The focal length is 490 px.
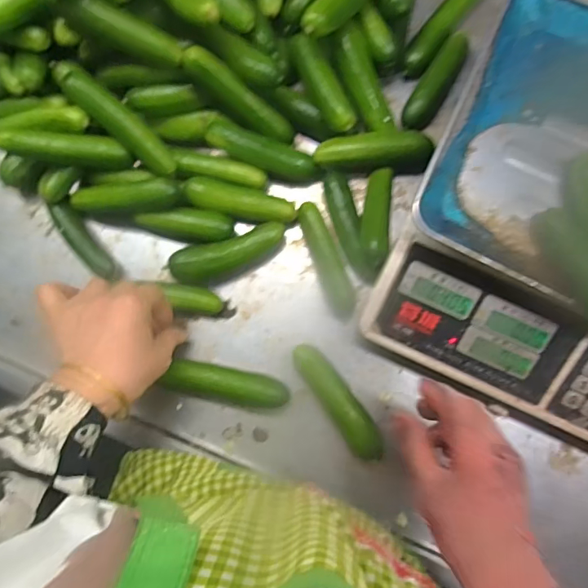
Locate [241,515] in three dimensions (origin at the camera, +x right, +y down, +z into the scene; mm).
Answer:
(-28, 120, 267)

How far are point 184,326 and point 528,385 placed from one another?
330mm

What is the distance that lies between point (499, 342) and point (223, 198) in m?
0.291

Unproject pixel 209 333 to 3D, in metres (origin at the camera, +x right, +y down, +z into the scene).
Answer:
(-0.086, 0.039, 0.496)

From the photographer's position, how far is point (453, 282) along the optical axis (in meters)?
0.422

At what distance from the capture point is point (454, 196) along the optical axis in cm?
39.4

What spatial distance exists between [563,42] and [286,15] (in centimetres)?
24.8

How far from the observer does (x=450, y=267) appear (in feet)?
1.379

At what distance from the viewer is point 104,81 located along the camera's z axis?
1.595 feet

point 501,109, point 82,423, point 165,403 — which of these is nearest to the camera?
point 82,423

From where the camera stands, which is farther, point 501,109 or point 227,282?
point 227,282

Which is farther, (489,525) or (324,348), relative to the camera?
(324,348)

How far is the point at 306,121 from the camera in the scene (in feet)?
1.614

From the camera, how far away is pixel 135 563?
0.625ft

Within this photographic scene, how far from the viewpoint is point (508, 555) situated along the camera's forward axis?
31.1 cm

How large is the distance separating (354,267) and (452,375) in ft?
0.458

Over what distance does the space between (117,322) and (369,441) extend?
9.73 inches

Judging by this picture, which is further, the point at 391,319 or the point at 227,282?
the point at 227,282

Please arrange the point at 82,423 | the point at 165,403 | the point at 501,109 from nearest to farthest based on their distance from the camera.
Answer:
the point at 82,423, the point at 501,109, the point at 165,403

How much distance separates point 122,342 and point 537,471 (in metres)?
0.398

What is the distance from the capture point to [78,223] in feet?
1.650

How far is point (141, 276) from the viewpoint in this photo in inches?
19.97

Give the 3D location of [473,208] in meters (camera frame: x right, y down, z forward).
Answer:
(0.148, -0.071, 0.395)
